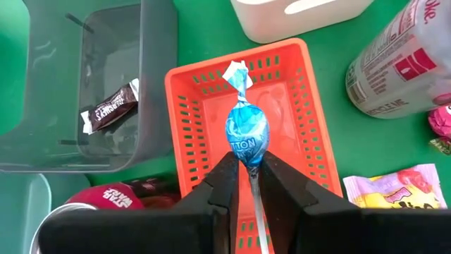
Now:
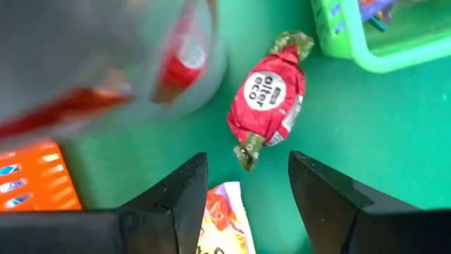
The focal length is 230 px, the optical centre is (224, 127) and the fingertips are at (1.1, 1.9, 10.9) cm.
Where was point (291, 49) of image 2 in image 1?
out of view
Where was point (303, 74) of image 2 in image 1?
out of view
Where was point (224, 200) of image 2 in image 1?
[423, 174]
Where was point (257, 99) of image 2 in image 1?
out of view
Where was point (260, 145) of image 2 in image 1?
out of view
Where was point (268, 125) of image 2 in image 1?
out of view
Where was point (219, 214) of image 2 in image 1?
[421, 183]
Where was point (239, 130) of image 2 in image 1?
[443, 127]
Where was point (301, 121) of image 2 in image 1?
out of view
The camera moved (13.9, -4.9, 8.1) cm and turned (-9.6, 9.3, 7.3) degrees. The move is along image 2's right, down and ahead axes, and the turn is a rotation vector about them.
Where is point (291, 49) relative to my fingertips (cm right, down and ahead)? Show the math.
Same point in image 1: out of view, so can't triangulate
Depth by eye ≈ 11.7 cm
Right of the camera = (x − centre x) × depth ÷ focal length = (291 − 224) × 11.7 ÷ 230 = 3.4 cm
Down from the camera = (y − centre y) × depth ÷ focal length = (49 − 127) × 11.7 ÷ 230 = -4.0 cm
Offset = (right, down, depth) − fingertips = (3.4, -4.0, 11.7) − (1.1, 1.9, 10.9) = (2.3, -5.9, 0.8) cm
Would the fingertips close on that exact spot? no
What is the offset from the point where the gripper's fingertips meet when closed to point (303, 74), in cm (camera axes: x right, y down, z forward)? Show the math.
Same point in image 1: out of view, so can't triangulate
Depth by eye ≈ 11.5 cm
Right of the camera = (x − centre x) × depth ÷ focal length = (303 − 224) × 11.5 ÷ 230 = 4.0 cm
Down from the camera = (y − centre y) × depth ÷ focal length = (74 − 127) × 11.5 ÷ 230 = -2.6 cm
Offset = (right, down, depth) − fingertips = (4.0, -2.6, 11.5) − (1.1, 1.9, 10.9) = (2.9, -4.5, 0.6) cm
Would the fingertips close on that exact spot? no
